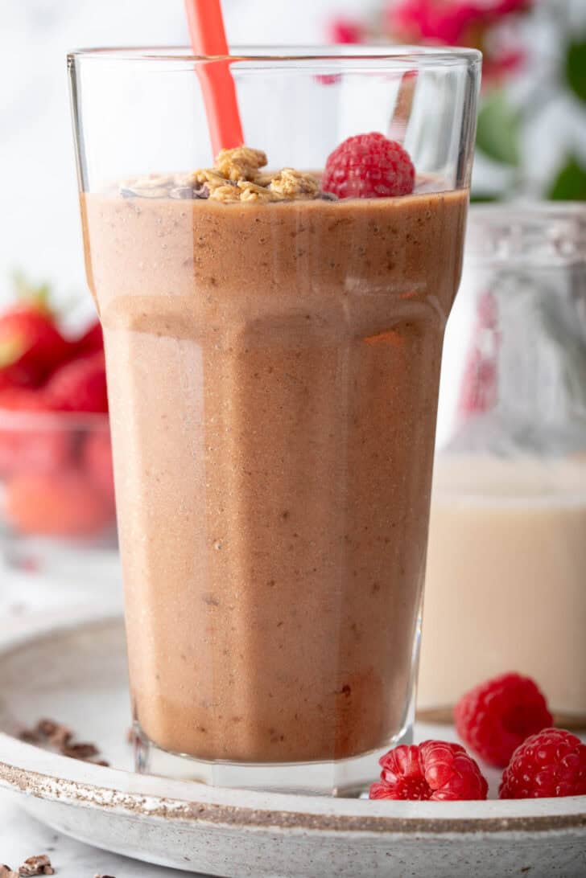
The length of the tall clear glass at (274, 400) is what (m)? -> 0.150
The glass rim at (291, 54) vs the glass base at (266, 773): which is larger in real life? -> glass rim
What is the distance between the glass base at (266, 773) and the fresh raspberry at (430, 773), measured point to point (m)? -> 0.038
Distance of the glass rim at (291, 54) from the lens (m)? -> 0.433
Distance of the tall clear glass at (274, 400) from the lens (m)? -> 0.403
